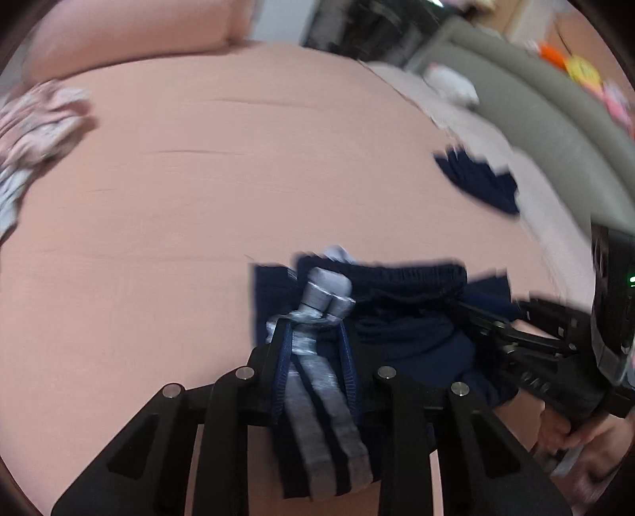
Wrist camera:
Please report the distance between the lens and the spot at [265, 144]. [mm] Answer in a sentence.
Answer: Relative to the camera, the spot at [265, 144] sits at a depth of 239 mm.
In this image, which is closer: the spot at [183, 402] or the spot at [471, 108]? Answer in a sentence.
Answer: Of the spot at [183, 402] and the spot at [471, 108], the shallower in depth is the spot at [183, 402].
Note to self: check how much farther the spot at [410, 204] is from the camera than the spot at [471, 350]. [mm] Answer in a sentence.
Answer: The depth of the spot at [410, 204] exceeds that of the spot at [471, 350] by 103 mm.
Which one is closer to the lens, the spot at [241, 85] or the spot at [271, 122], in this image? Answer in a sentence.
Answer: Looking at the spot at [241, 85] and the spot at [271, 122], what sits nearer the lens is the spot at [271, 122].
